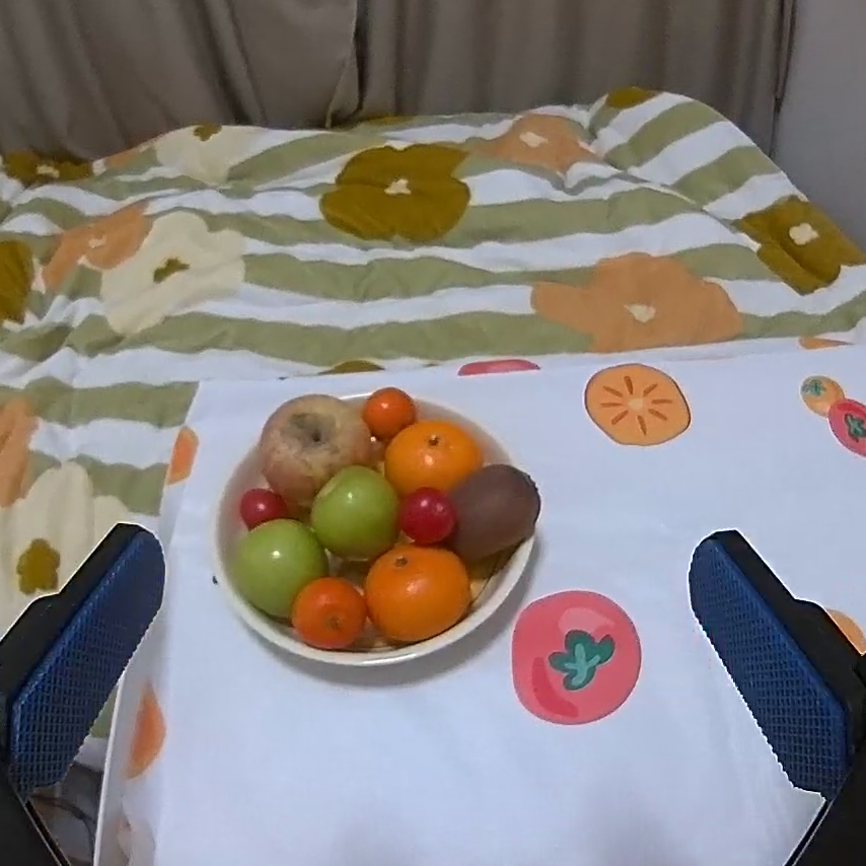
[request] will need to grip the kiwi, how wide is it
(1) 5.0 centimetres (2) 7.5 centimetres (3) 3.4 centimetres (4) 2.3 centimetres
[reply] 1
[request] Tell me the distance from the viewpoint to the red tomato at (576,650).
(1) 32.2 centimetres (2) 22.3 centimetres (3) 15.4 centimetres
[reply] 1
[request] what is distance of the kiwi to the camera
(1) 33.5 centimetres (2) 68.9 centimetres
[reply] 1
